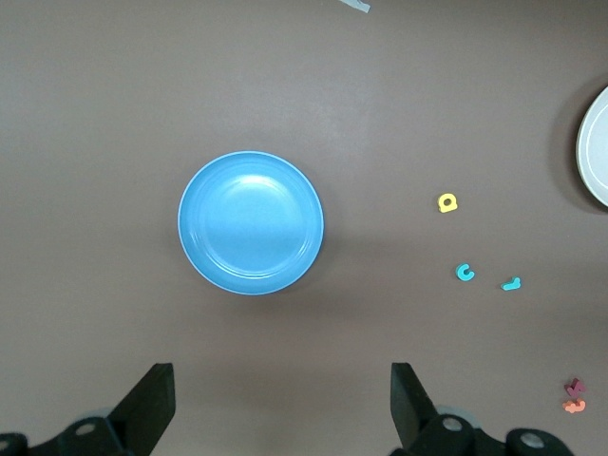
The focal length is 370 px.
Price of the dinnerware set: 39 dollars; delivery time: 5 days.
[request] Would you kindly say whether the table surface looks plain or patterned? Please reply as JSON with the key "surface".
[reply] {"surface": "plain"}
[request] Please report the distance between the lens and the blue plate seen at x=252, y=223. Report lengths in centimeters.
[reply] The z-distance from the camera to the blue plate seen at x=252, y=223 is 51.8 cm.
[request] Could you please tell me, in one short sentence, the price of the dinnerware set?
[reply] The dinnerware set costs 39 dollars.
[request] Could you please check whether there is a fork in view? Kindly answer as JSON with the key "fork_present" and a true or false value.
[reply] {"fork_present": false}
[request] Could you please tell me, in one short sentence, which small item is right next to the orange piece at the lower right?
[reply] A small dark pink piece is right next to the orange one.
